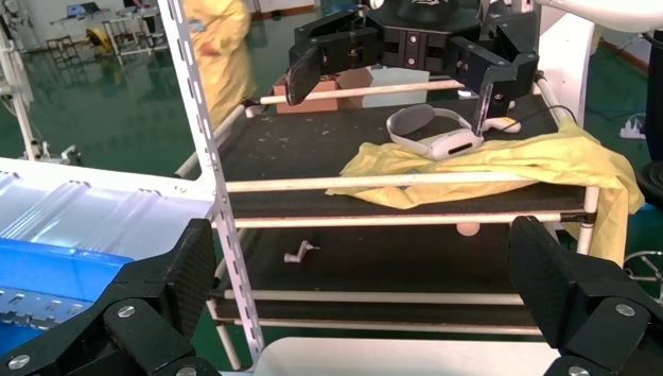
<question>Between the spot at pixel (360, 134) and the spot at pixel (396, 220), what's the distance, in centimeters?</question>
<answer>The distance is about 49.1 cm.</answer>
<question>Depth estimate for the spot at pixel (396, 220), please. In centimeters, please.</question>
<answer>The depth is 112.6 cm.</answer>
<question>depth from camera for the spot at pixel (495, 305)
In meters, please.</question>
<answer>1.344 m from the camera.</answer>
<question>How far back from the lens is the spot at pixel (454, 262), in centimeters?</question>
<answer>Roughly 146.4 cm.</answer>
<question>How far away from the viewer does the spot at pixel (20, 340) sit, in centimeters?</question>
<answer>It's roughly 44.3 cm from the lens.</answer>
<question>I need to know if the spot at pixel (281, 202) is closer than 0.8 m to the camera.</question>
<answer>nope</answer>
